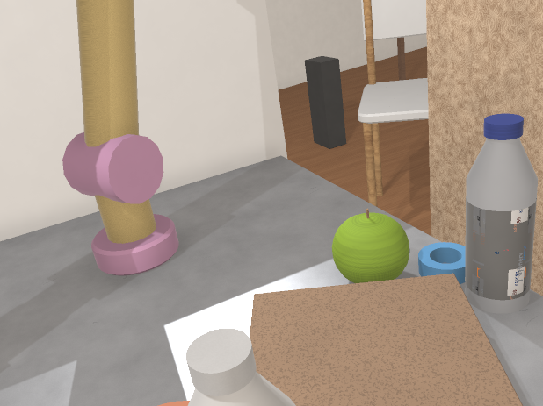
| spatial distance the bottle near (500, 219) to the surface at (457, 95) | 62.9 cm. |
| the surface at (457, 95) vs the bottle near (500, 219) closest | The bottle near (500, 219). |
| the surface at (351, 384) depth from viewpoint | 37.4 cm. |
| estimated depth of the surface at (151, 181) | 63.4 cm. |
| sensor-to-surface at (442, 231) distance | 118.2 cm. |
